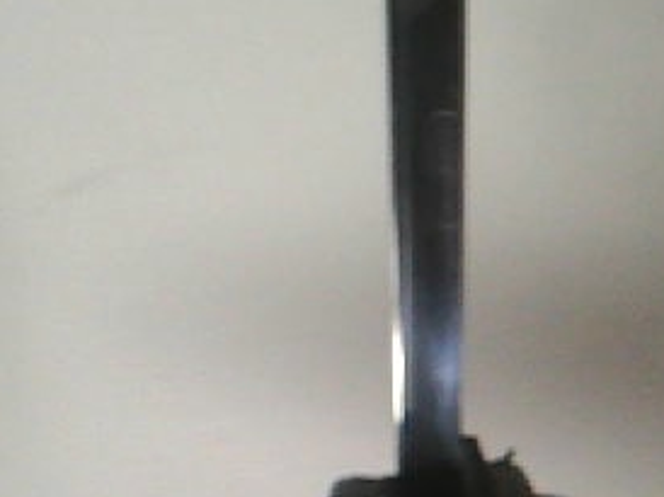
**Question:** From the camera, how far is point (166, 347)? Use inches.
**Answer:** 8.7 inches

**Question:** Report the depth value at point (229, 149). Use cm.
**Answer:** 21.9 centimeters

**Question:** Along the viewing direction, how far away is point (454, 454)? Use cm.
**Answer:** 10.9 centimeters

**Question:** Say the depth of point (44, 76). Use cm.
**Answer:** 22.4 centimeters

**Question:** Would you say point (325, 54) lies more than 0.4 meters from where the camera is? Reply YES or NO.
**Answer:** NO

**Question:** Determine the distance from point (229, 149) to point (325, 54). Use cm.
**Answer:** 2.5 centimeters

